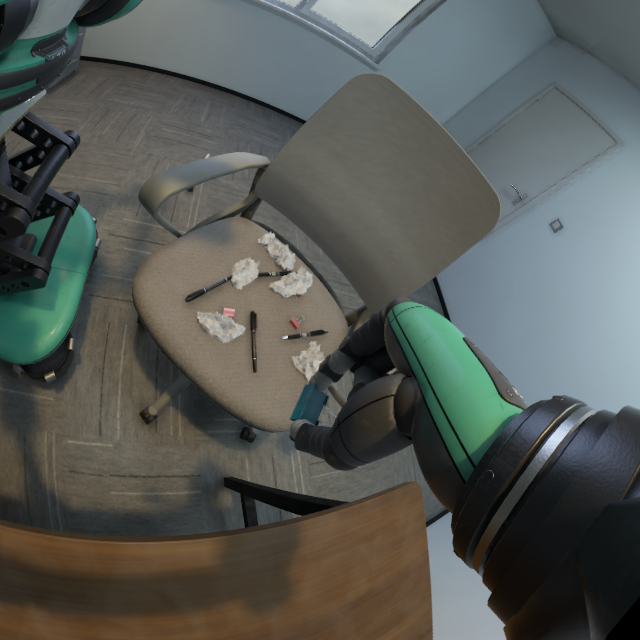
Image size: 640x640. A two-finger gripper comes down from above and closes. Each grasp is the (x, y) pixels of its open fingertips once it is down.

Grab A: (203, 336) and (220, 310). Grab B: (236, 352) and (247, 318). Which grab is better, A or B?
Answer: A

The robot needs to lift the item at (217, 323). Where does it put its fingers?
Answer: [[202, 339], [232, 314]]

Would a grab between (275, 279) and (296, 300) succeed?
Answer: Yes

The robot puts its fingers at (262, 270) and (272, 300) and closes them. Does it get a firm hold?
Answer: No

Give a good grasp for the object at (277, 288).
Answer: [[293, 270], [302, 297]]

